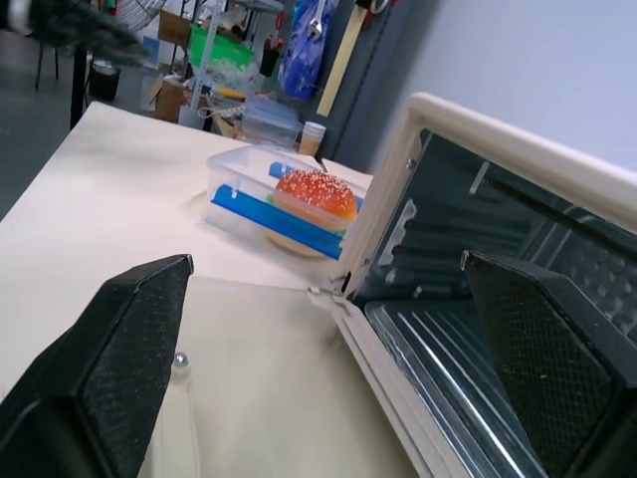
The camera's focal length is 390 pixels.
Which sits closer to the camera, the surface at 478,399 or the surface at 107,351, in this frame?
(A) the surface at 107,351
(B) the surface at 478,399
(A) the surface at 107,351
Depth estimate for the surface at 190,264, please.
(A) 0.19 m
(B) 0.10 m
(B) 0.10 m
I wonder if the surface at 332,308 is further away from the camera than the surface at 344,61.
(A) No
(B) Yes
(A) No
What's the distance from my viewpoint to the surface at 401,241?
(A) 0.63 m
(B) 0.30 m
(B) 0.30 m
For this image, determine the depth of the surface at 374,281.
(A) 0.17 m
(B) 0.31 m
(B) 0.31 m
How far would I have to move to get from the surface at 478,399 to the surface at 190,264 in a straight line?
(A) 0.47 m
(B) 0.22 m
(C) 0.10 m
(B) 0.22 m
